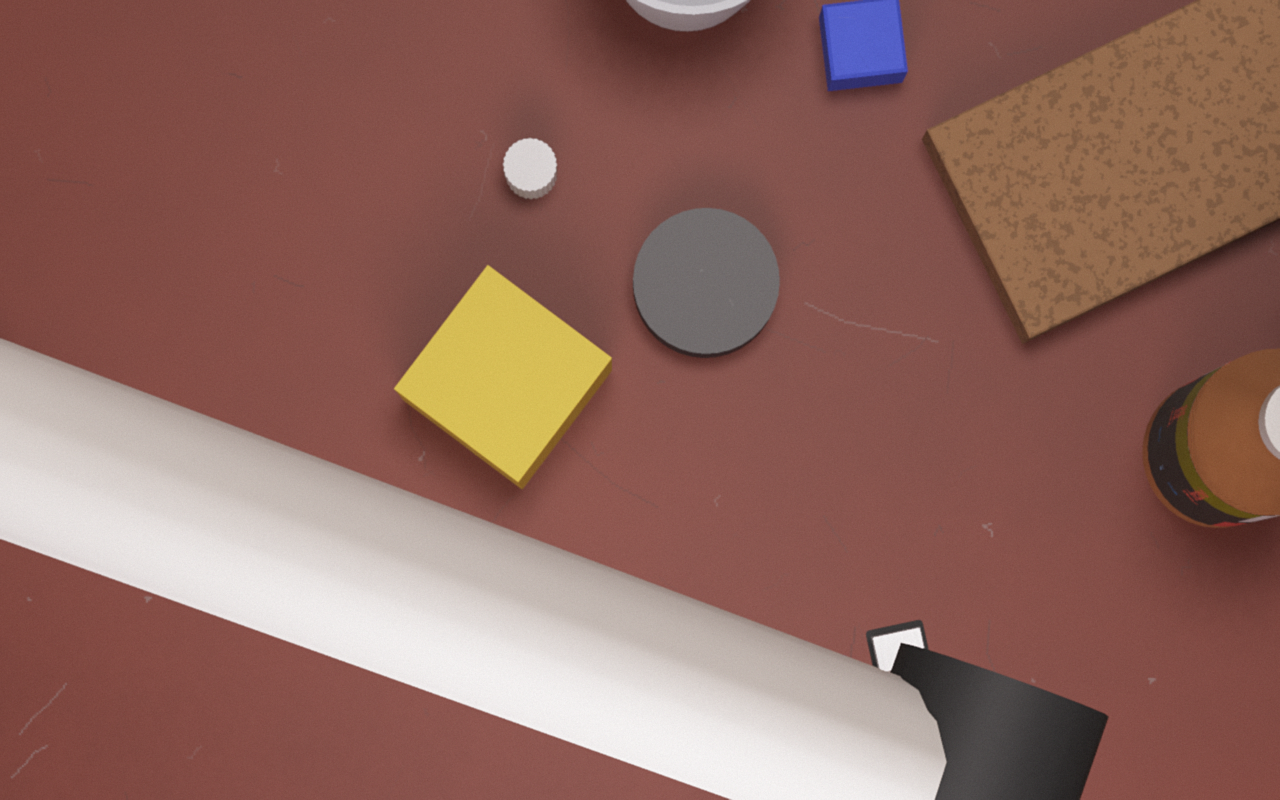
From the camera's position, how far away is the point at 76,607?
142.5cm

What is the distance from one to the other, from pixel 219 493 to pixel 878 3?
0.59 m

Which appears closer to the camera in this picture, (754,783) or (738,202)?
(754,783)

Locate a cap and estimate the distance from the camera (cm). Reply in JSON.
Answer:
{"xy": [530, 168], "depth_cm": 141.4}

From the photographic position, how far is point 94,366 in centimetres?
143.2

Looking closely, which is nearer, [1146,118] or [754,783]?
[754,783]

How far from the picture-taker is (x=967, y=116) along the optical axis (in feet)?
4.64

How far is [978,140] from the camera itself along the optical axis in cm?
141.3

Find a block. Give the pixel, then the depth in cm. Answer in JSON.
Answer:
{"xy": [504, 377], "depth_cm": 137.3}

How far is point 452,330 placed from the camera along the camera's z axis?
137.4cm

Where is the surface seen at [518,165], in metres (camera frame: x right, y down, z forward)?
(-0.048, -0.092, 1.414)

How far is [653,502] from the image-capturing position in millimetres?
1429

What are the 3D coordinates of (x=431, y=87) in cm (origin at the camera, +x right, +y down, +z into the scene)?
(-8.3, -12.5, 144.1)

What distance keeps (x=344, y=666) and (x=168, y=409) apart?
54.0 cm

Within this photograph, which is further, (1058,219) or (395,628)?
(1058,219)

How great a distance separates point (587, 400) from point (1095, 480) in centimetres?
20.4

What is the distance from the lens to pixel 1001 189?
1411 millimetres

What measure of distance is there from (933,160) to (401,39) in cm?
21.7

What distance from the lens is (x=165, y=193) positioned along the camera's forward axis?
1.44 meters
